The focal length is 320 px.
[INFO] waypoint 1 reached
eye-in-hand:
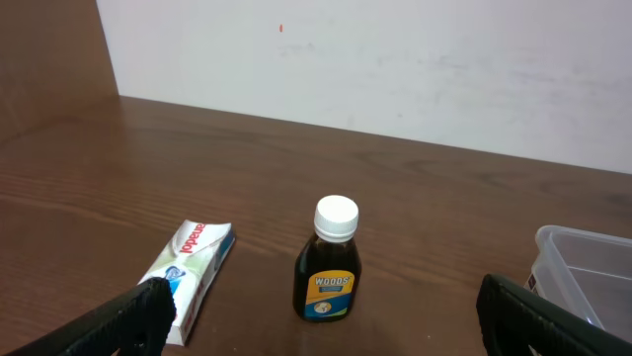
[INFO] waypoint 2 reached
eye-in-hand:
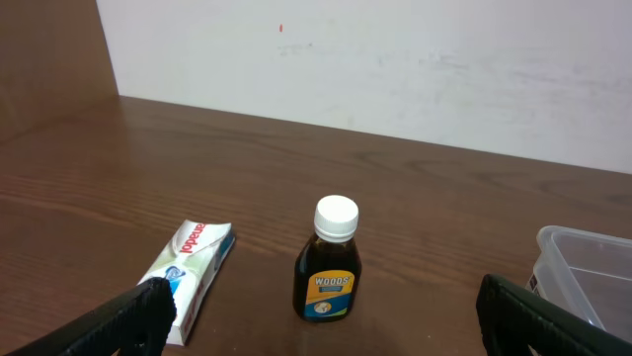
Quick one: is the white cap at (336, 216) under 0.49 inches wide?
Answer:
nope
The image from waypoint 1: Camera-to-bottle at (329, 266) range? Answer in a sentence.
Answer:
The distance between the camera and the bottle at (329, 266) comes out to 9.1 inches.
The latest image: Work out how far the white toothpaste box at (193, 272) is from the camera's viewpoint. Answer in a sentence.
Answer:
From where the picture was taken, the white toothpaste box at (193, 272) is about 10.3 inches away.
